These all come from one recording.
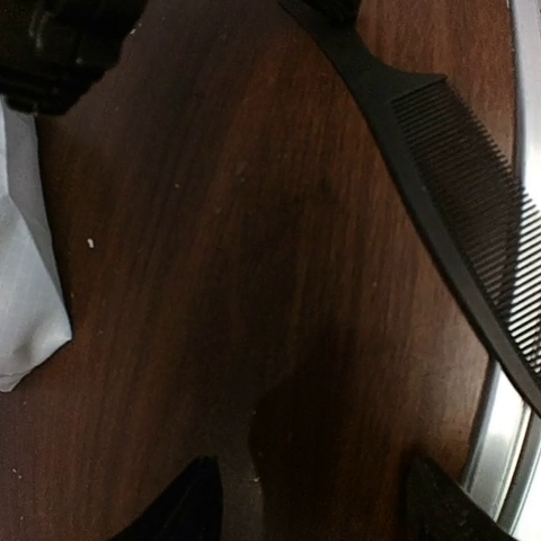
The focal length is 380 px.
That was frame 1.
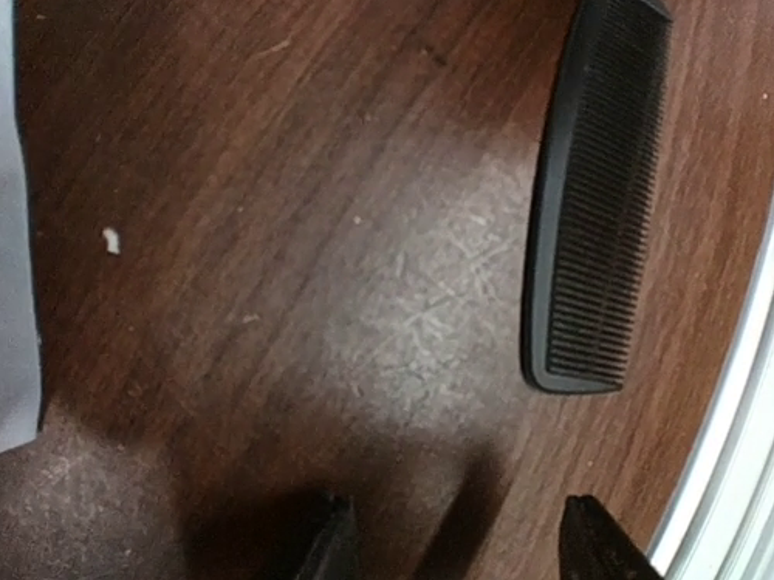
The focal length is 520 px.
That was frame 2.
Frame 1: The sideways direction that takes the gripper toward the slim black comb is right.
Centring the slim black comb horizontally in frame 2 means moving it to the left.
